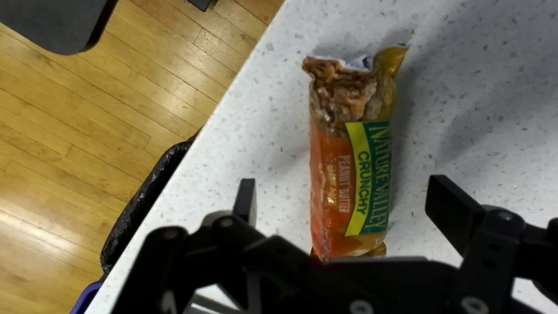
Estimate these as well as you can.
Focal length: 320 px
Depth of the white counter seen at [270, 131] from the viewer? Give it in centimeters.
approx. 17.5 cm
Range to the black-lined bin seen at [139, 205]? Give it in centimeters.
approx. 59.9 cm
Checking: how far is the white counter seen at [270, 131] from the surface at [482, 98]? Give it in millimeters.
approx. 115 mm
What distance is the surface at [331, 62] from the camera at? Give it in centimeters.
approx. 14.1 cm
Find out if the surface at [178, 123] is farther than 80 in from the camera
no
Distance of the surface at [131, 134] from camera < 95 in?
yes
